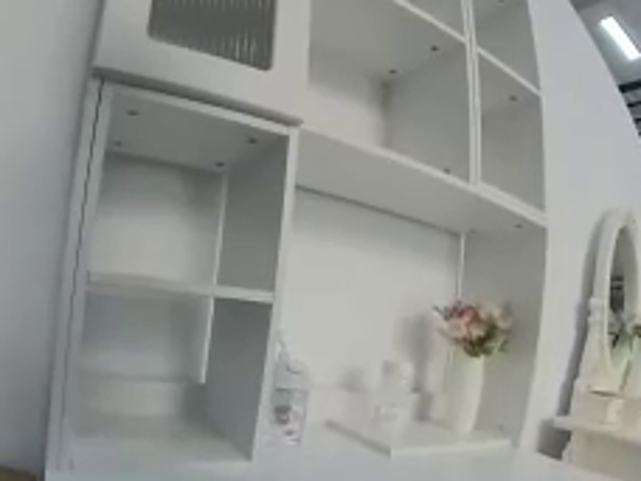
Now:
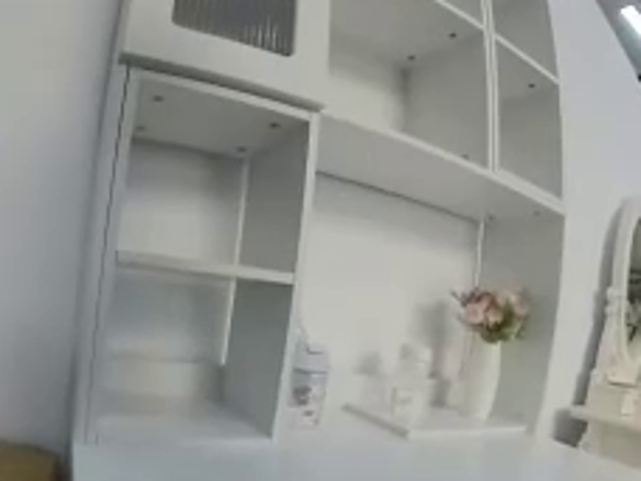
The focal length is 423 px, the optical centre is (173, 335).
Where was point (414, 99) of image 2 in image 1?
[395, 113]
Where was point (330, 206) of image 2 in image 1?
[309, 221]
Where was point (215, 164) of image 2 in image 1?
[192, 180]
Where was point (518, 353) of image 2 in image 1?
[501, 365]
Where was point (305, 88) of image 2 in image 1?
[283, 102]
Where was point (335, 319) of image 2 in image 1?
[316, 335]
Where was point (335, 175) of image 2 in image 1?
[315, 190]
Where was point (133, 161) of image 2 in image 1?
[107, 178]
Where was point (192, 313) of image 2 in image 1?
[170, 332]
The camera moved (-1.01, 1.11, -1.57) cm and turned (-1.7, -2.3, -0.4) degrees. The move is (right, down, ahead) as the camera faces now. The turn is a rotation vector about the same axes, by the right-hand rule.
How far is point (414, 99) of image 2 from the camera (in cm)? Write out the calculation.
In image 1: (395, 113)
Lens distortion: too large to triangulate
Estimated depth ≈ 80.8 cm
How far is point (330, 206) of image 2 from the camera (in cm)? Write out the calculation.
In image 1: (309, 221)
Lens distortion: too large to triangulate
Estimated depth ≈ 83.8 cm
